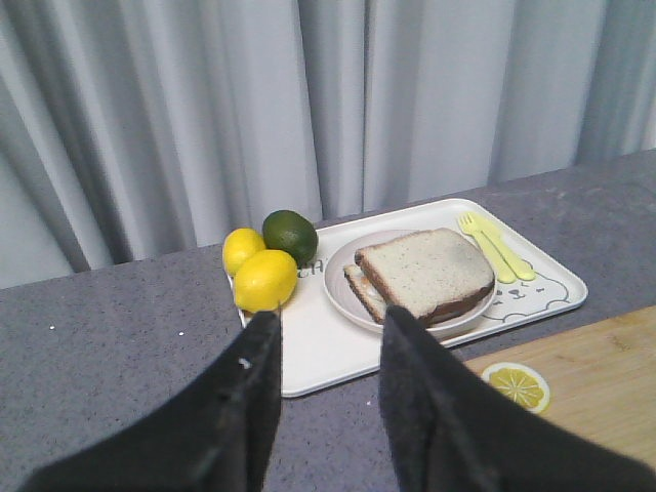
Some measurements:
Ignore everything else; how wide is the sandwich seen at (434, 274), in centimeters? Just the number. 15.3
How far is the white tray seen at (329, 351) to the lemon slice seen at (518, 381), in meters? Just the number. 0.181
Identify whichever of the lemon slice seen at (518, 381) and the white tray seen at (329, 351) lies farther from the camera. white tray
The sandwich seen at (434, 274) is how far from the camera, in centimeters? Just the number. 54.5
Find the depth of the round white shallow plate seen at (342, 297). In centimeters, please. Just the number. 58.9
